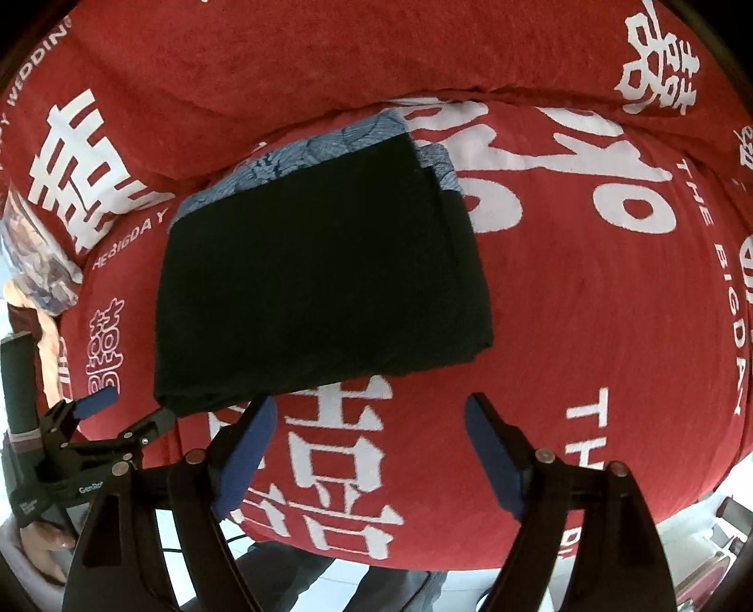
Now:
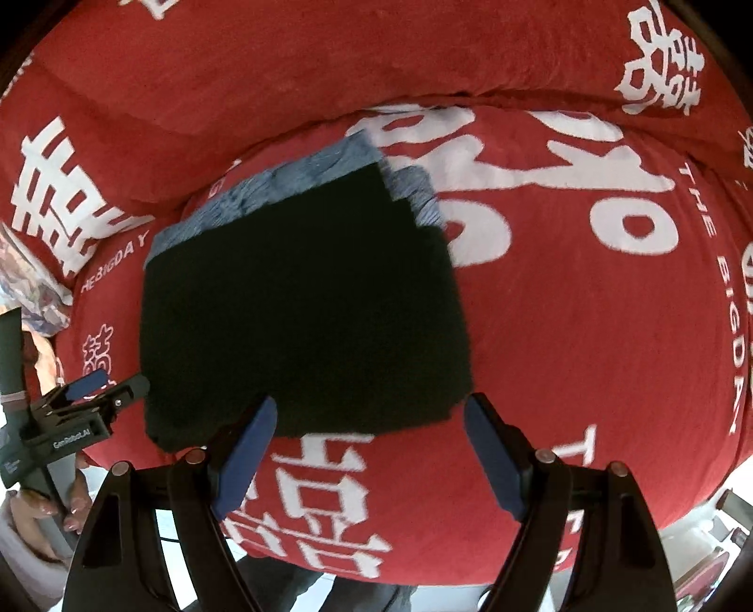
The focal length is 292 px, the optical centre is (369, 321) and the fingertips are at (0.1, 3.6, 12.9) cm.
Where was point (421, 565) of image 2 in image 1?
[433, 542]
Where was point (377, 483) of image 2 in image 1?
[393, 445]
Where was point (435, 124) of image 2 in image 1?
[452, 115]
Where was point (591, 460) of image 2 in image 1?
[605, 423]
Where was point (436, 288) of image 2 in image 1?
[457, 248]
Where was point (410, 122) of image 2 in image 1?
[429, 113]
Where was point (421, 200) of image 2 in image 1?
[443, 170]
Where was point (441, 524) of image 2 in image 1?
[455, 493]
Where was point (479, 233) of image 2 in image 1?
[493, 206]
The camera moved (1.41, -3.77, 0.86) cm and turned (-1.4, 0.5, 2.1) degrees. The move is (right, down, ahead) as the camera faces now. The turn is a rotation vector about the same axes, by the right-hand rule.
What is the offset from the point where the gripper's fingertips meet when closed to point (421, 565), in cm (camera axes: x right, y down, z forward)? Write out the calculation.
Match in image 1: (433, 542)
Lens distortion: too large to triangulate
Depth by eye ≈ 19.6 cm
Right of the camera ≈ 4.8 cm
Down from the camera ≈ 22.6 cm
From the fingertips = (right, down, depth) - fingertips = (4.8, 22.6, 19.6) - (0.1, 3.6, 12.9) = (4.7, 19.0, 6.7) cm
If I closed now, would that point be between the fingertips? no
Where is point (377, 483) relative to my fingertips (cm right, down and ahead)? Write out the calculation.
Match in image 1: (393, 445)
Lens distortion: too large to triangulate
Depth by eye ≈ 20.4 cm
Right of the camera ≈ 0.6 cm
Down from the camera ≈ 12.8 cm
From the fingertips = (right, down, depth) - fingertips = (0.6, 12.8, 20.4) - (0.1, 3.6, 12.9) = (0.5, 9.2, 7.5) cm
If I closed now, would that point be between the fingertips? no
